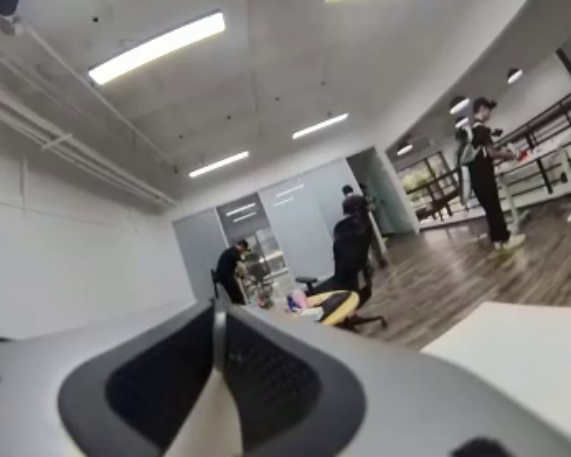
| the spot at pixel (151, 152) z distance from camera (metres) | 4.28 |
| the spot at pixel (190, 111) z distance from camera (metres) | 3.74 |
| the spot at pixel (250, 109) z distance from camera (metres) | 4.51 |
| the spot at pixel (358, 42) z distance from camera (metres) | 3.67 |
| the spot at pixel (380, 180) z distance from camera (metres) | 5.82 |
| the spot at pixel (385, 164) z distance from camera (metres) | 5.57 |
